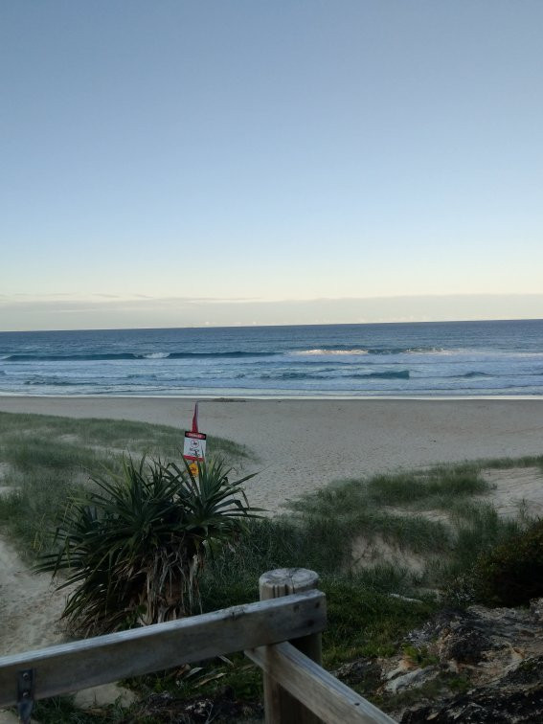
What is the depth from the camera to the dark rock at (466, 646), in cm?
447.3
